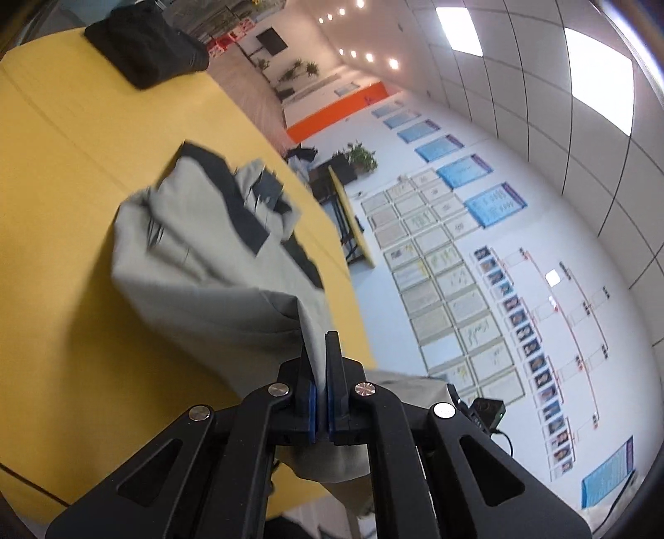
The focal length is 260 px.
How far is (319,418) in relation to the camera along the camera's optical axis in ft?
0.276

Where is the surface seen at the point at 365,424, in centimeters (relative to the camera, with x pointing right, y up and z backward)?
(1.4, -4.8, -7.4)

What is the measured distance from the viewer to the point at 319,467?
0.331 ft

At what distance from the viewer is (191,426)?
0.215ft

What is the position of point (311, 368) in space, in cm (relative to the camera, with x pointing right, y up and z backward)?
(-0.4, -3.6, -9.8)

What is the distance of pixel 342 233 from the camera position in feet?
8.665

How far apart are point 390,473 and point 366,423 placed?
0.084 ft

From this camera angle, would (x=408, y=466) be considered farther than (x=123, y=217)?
No

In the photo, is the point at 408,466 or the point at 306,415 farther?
the point at 306,415

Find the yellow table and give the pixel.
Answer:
[62, 207]

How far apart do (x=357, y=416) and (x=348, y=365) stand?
2.8cm

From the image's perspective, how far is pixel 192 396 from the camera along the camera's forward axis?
0.250 metres

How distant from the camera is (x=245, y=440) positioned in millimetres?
60

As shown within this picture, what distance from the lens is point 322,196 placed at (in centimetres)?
299.6

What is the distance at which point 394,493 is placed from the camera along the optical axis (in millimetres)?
42

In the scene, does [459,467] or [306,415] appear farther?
[306,415]

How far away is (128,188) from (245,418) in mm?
322

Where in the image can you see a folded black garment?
(145, 46)

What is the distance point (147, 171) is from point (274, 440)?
377 millimetres
